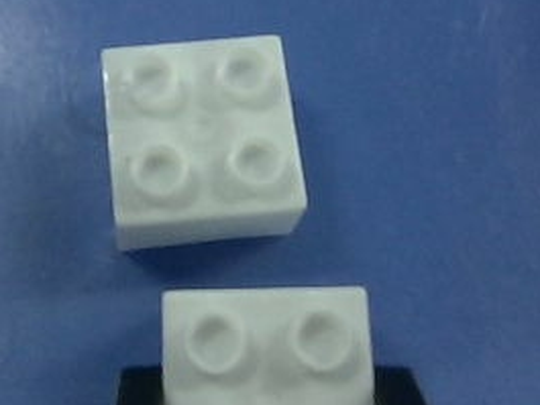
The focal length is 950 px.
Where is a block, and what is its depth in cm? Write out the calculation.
Pixel: (198, 110)
Opposite edges: (194, 44), (213, 238)
Size in the image = sqrt((213 - 194)**2 + (238 - 44)**2) = 195 px
Real size ~ 3.4 cm
Depth = focal length * real size / size in the image = 950 * 3.4 / 195 = 16.6 cm
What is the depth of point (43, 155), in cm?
18.0
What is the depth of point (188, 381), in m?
0.15
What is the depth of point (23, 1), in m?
0.19
